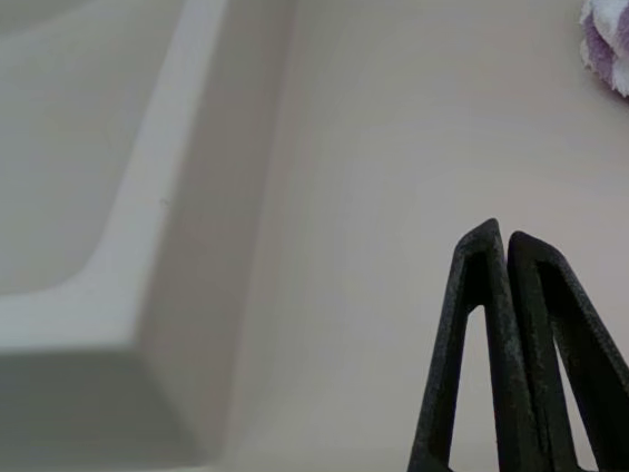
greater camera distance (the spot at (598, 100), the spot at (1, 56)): The spot at (1, 56).
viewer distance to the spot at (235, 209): 23.9 centimetres.
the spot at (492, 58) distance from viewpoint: 29.8 centimetres.
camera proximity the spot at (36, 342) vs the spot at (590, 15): The spot at (36, 342).
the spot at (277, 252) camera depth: 25.1 centimetres.
